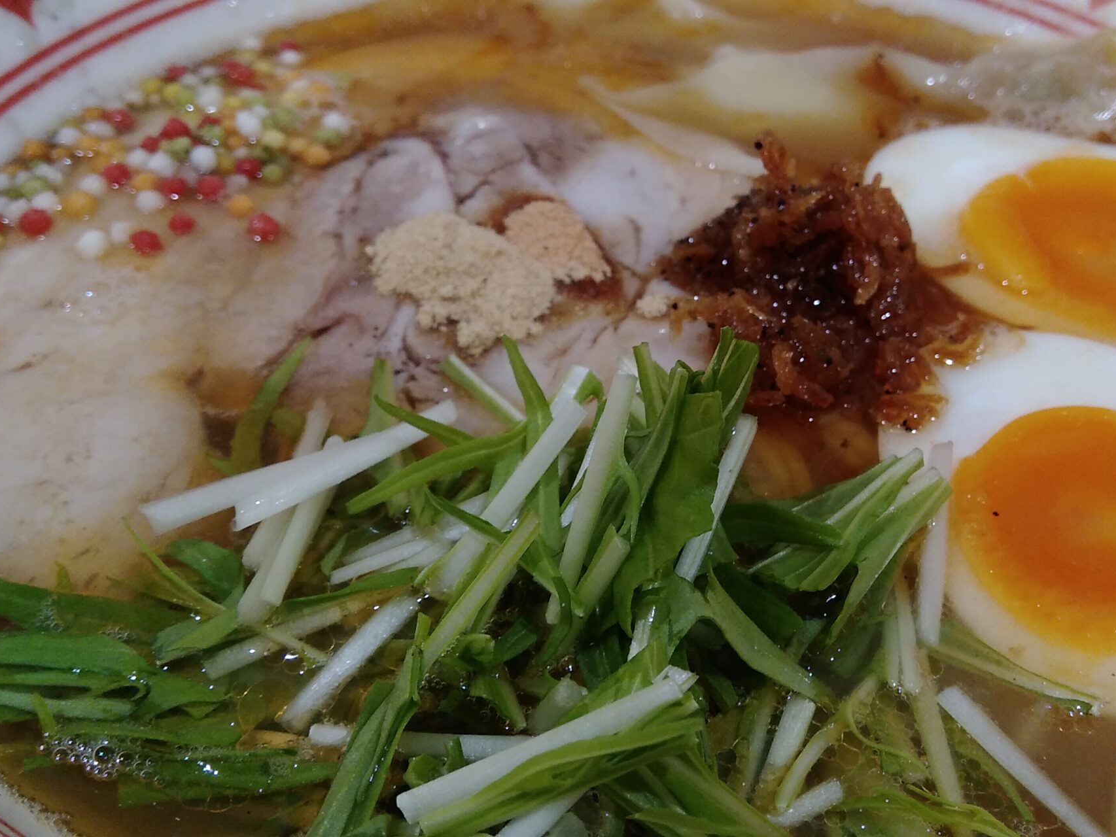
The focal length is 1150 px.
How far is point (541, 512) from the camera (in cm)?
10.7
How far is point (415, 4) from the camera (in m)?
0.195
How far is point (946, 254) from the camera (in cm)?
15.8
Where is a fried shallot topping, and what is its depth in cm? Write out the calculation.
Position in the image: (821, 295)
Edge pixels: (721, 214), (939, 399)
Size in pixels = sqrt((939 - 721)^2 + (399 - 214)^2) = 286 px
Actual size ≈ 3.7 cm
Depth = focal length * actual size / size in pixels = 1150 * 3.7 / 286 = 14.9 cm
